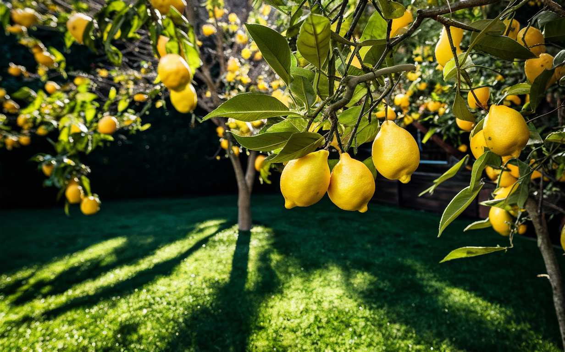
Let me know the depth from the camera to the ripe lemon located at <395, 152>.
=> 47.2cm
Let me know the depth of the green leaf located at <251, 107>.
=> 41.5cm
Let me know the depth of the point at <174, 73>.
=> 70.3cm
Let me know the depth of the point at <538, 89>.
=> 50.3cm
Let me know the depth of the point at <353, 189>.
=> 46.1cm
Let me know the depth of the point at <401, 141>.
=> 47.4cm
